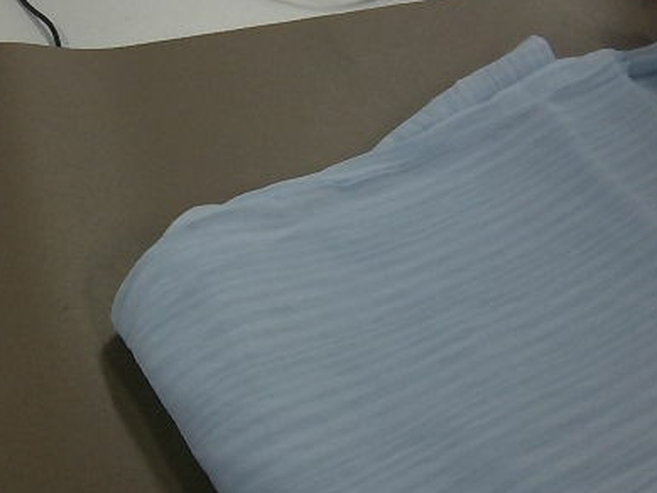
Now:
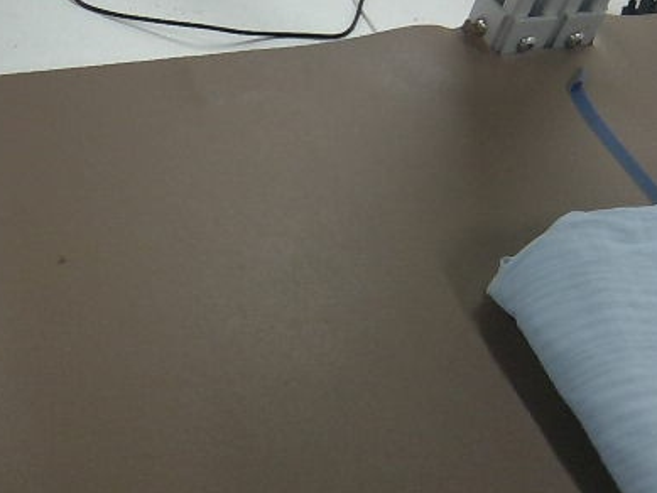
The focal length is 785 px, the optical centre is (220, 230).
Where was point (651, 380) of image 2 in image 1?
out of view
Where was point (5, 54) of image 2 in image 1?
[117, 27]
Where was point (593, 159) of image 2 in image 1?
out of view
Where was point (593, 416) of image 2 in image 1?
out of view
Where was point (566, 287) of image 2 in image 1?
out of view
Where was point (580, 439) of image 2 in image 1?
out of view
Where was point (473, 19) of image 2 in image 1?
out of view
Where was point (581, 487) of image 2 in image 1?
out of view
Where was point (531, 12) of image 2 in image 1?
out of view
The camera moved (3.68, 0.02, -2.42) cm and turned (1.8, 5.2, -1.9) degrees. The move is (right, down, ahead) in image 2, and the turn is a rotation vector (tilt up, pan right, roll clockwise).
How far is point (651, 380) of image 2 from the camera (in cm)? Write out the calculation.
In image 1: out of view, so can't triangulate
Depth ≈ 27.8 cm
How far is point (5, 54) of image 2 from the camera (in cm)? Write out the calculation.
In image 1: (117, 27)
Lens distortion: small
With the camera's turn undone = (117, 27) rotated by (-1.8, -5.2, 1.9) degrees = (51, 46)
Shift in x = 51 − 5 = 46 px
Pixels from centre = 51 − 220 = -169 px
Depth = (focal length × move right − pixels from centre × move ahead) ÷ shift = (785 × 3.68 − (-169) × (-2.42)) ÷ 46 = (2888.8 − 408.98) ÷ 46 = 2479.82 ÷ 46 = 53.9 cm
